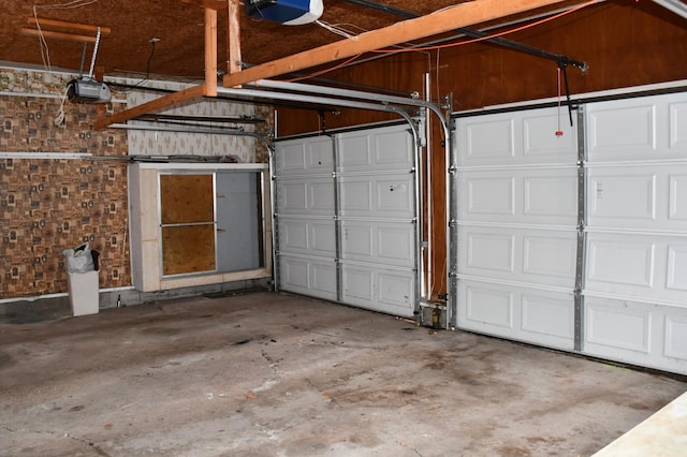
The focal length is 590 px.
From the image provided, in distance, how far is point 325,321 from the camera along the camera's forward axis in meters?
7.07

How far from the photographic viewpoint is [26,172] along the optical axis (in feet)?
24.8

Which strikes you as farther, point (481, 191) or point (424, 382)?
point (481, 191)

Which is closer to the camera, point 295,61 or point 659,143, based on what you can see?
point 295,61

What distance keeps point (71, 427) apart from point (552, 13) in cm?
525

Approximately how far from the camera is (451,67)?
21.3 ft

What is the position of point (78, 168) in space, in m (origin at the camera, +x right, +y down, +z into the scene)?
(-3.58, -0.81, 7.94)

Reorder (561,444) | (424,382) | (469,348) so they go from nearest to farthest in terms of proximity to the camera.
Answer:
(561,444) → (424,382) → (469,348)

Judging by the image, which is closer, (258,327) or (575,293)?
(575,293)

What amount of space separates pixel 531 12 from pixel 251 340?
4256 mm

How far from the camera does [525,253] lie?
19.1ft

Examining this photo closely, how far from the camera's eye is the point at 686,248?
4738 millimetres

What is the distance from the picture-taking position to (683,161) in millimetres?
4691

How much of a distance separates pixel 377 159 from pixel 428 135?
860 millimetres

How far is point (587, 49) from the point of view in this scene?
5.36m

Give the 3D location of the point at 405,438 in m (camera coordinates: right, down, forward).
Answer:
(0.40, 1.35, 3.78)

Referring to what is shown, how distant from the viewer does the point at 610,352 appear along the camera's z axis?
523 centimetres

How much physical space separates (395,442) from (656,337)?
8.71ft

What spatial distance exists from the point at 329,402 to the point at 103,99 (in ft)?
12.5

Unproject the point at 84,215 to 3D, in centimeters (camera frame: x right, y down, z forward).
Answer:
(-354, -18, 800)

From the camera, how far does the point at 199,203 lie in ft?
28.1

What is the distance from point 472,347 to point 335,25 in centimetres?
348

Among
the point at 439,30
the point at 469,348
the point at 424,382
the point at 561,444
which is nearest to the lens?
the point at 439,30
